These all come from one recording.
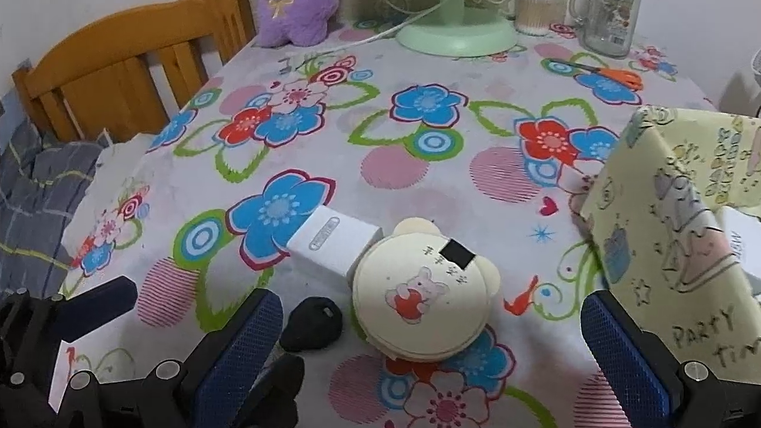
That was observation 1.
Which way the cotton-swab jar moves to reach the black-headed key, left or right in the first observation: left.
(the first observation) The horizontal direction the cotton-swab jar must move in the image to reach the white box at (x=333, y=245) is left.
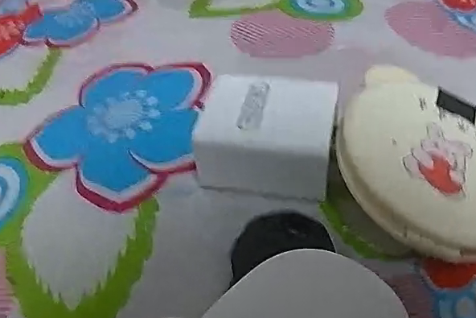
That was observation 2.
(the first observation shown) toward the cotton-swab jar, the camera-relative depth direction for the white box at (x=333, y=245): farther
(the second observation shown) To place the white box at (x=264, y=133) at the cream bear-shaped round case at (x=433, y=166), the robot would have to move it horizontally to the right in the image.
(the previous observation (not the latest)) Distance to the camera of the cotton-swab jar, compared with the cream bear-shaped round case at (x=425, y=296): farther.
